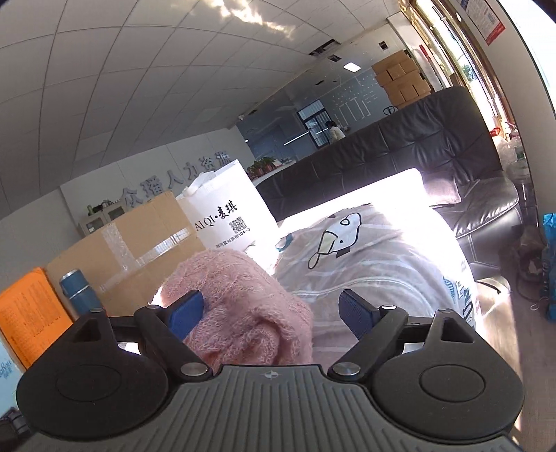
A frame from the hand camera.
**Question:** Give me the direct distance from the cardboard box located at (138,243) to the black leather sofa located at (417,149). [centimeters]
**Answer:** ~137.3 centimeters

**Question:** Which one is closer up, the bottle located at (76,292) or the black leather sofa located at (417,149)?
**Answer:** the bottle

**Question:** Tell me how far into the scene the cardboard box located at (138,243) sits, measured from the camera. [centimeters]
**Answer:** ~57.9 centimeters

